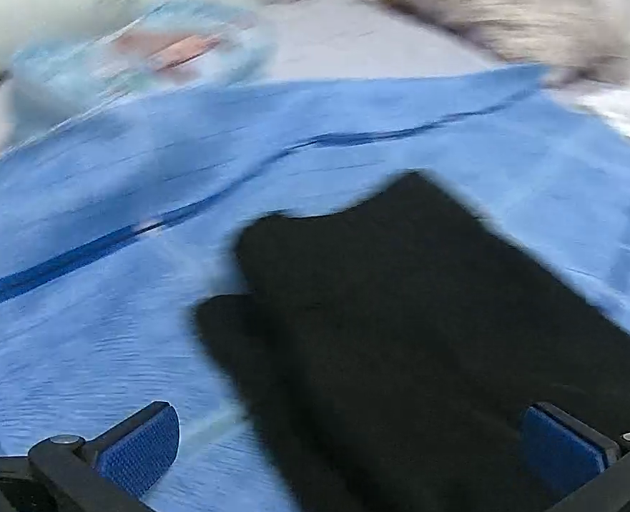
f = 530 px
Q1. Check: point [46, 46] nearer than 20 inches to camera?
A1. yes

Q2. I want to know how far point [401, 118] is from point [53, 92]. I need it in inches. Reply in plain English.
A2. The 3D distance between point [401, 118] and point [53, 92] comes to 11.4 inches.

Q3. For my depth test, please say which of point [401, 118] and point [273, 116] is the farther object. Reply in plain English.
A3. Of point [401, 118] and point [273, 116], the more distant from the viewpoint is point [401, 118].

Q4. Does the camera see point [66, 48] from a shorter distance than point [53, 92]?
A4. no

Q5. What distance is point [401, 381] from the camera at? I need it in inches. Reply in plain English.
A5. Seen from the camera, point [401, 381] lies at a depth of 7.6 inches.

